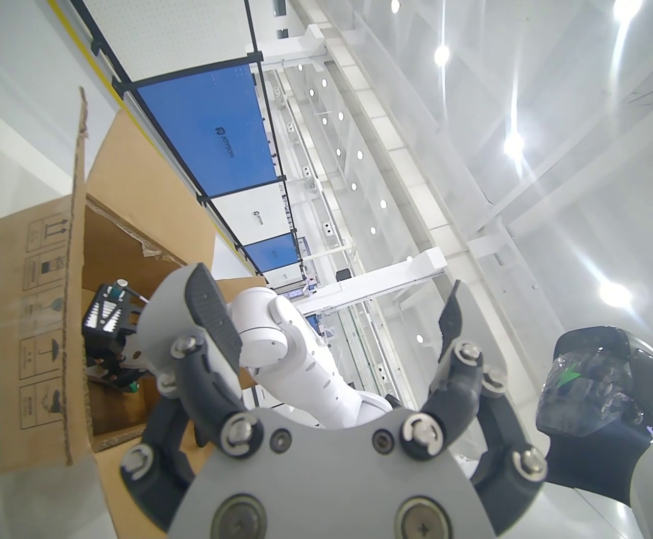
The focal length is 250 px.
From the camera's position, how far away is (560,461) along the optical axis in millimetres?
334

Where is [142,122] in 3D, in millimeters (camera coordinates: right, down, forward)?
(-1691, -1289, 2039)

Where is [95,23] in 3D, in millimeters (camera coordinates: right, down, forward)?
(-1593, -1630, 1383)

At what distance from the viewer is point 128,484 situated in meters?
0.060

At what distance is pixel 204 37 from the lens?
5.465 feet

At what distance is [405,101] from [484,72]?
1.928m

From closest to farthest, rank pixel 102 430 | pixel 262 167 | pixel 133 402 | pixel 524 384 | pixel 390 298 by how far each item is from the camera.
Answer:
pixel 102 430, pixel 133 402, pixel 262 167, pixel 524 384, pixel 390 298

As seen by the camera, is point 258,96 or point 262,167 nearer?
point 258,96

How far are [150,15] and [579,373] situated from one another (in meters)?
2.723

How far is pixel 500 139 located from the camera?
3943 millimetres

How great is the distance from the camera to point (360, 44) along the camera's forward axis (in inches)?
229.16

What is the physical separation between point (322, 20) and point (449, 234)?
6.783 m

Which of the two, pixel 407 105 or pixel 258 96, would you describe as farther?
pixel 407 105

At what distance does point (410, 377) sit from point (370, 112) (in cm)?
697.7

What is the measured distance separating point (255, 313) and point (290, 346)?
6.8cm

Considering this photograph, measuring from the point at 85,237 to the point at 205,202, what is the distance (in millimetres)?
3259

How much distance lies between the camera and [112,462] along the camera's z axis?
17.0 centimetres

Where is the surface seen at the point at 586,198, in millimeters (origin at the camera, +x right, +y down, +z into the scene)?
(3477, -973, 3103)

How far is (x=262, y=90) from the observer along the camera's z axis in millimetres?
2159

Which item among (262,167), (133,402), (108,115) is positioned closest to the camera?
(133,402)

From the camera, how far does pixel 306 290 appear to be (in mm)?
6538

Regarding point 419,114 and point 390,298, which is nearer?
point 419,114

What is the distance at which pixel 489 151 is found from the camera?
422.0cm
